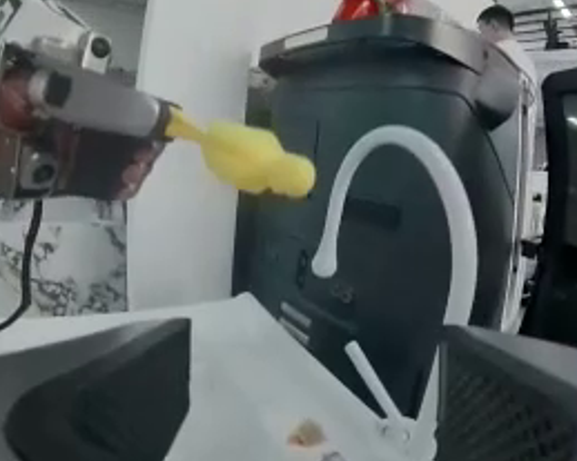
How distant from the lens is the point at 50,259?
0.890 meters

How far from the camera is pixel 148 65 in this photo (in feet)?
1.985

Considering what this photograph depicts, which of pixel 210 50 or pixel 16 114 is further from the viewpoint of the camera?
pixel 210 50

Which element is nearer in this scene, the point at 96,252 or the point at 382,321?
the point at 382,321

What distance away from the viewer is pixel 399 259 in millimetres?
524

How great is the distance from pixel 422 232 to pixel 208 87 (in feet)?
1.749

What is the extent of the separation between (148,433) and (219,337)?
1.737ft

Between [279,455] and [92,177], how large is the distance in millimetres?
351

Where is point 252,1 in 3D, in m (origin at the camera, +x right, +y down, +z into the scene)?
(-0.093, -0.530, 0.670)

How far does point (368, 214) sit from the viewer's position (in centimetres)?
55.9

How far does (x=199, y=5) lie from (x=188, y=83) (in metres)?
0.175

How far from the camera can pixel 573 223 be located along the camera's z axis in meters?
0.501

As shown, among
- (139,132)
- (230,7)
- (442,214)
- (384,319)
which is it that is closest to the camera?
(139,132)

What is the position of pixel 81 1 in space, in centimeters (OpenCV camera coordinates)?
(-256.6, -260.1, 310.7)

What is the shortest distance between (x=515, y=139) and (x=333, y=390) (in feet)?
1.756

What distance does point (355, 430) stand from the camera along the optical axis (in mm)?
386

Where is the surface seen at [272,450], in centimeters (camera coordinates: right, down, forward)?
(-2.1, 25.9, 37.5)

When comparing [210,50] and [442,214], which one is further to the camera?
[210,50]

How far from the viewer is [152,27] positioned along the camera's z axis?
0.581 metres

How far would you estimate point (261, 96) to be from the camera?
0.757 meters

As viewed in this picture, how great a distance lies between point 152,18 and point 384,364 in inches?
31.17

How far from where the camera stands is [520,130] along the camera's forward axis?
1.772 ft

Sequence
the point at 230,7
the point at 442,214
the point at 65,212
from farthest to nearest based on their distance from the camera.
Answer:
the point at 65,212 > the point at 230,7 > the point at 442,214
